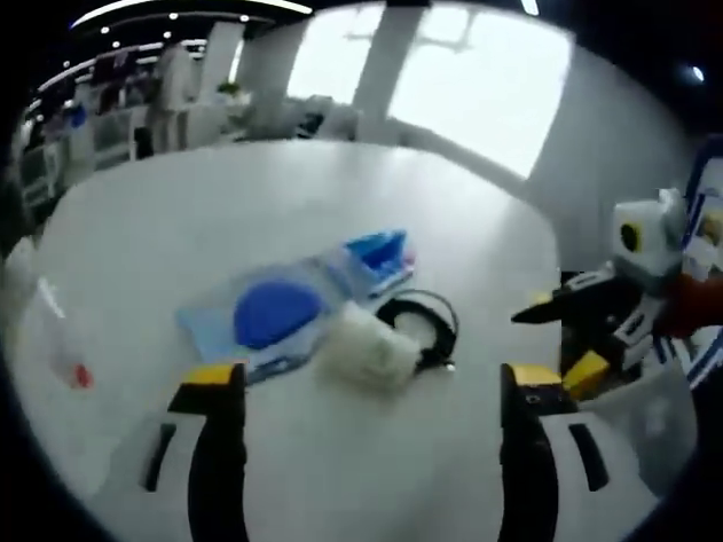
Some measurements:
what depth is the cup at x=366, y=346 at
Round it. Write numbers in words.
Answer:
twenty centimetres
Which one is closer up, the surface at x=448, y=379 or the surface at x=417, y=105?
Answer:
the surface at x=448, y=379
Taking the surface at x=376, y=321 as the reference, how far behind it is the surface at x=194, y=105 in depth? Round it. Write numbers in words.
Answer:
one hundred forty-four centimetres
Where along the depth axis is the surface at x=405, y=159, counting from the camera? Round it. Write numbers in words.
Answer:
one hundred eighteen centimetres
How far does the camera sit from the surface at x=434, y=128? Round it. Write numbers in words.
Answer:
two hundred twelve centimetres
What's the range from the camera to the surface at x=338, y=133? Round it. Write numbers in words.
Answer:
one hundred ninety-five centimetres
